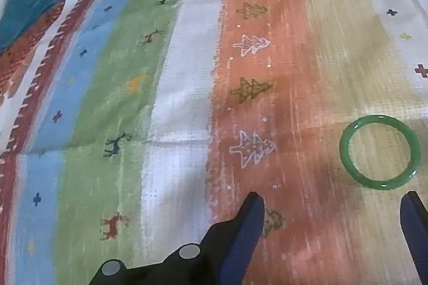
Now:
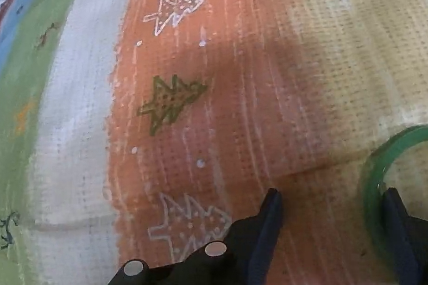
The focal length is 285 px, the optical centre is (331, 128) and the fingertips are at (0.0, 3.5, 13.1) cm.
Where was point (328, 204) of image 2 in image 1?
[324, 142]
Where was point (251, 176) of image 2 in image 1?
[289, 127]
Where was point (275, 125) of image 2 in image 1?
[304, 105]
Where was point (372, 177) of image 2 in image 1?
[347, 134]
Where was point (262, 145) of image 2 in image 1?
[297, 113]
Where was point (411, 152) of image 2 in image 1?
[368, 126]
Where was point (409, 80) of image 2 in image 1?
[370, 93]
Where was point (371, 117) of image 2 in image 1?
[350, 107]
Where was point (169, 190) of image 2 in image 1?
[246, 129]
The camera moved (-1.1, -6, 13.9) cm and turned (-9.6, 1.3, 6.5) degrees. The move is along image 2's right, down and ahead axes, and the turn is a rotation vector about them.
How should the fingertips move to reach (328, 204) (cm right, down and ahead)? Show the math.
Match in image 1: (324, 142)
Lens distortion: small
Corrected for the turn = (324, 142) rotated by (9.6, -1.3, -6.5) degrees = (316, 95)
Disparity in y = 95 − 204 = -109 px
Pixels from centre = 95 − 128 = -33 px
Depth = (focal length × move down − pixels from centre × move ahead) / disparity = (285 × (-6) − (-33) × 13.9) / (-109) = (-1710 − (-458.7)) / (-109) = -1251.3 / (-109) = 11.5 cm
Right of the camera = (x − centre x) × depth / focal length = (328 − 331) × 11.5 / 285 = -0.1 cm
Down from the camera = (y − centre y) × depth / focal length = (204 − 128) × 11.5 / 285 = 3.1 cm
From the fingertips = (right, down, depth) − fingertips = (-0.1, 3.1, 11.5) − (0.0, 3.5, 13.1) = (-0.1, -0.4, -1.6) cm
If I closed now, would that point be between the fingertips? yes
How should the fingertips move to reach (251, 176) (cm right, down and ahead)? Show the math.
Match in image 1: (289, 127)
Lens distortion: small
Corrected for the turn = (289, 127) rotated by (9.6, -1.3, -6.5) degrees = (279, 84)
Disparity in y = 84 − 176 = -92 px
Pixels from centre = 84 − 128 = -44 px
Depth = (focal length × move down − pixels from centre × move ahead) / disparity = (285 × (-6) − (-44) × 13.9) / (-92) = (-1710 − (-611.6)) / (-92) = -1098.4 / (-92) = 11.9 cm
Right of the camera ≈ -3.5 cm
Down from the camera ≈ 2.1 cm
From the fingertips = (right, down, depth) − fingertips = (-3.5, 2.1, 11.9) − (0.0, 3.5, 13.1) = (-3.5, -1.4, -1.2) cm
If I closed now, would that point be between the fingertips? maybe
